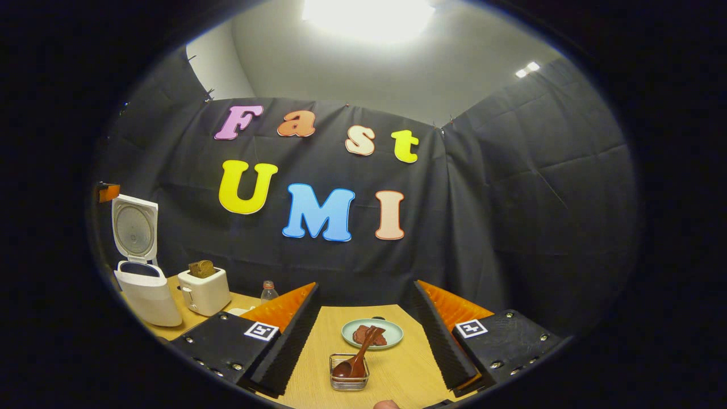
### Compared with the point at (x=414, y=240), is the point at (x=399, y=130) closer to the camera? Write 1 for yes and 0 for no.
0

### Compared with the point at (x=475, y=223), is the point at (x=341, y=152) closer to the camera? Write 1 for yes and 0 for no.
0

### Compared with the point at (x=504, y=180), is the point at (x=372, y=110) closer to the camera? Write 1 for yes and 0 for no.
0

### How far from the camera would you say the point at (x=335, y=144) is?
It's 97.7 cm away.

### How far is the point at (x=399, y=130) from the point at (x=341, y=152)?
Somewhere around 46.3 cm.

